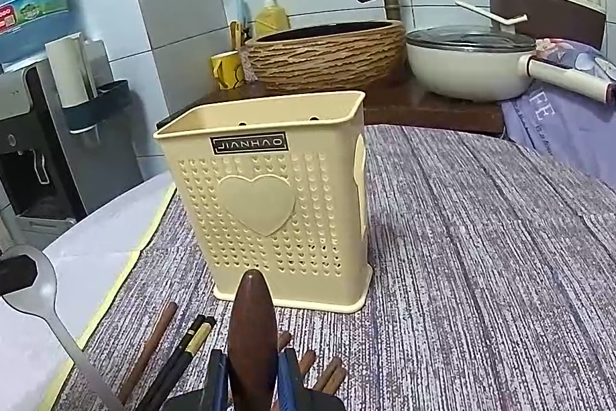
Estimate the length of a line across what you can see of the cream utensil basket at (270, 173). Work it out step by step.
True size ≈ 13.4 cm
Opposite edges: (186, 208), (365, 201)
Size in the image = √((365 − 186)² + (208 − 201)²) = 179 px
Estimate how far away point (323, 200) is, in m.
0.266
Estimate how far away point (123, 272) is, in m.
0.435
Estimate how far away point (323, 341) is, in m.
0.298
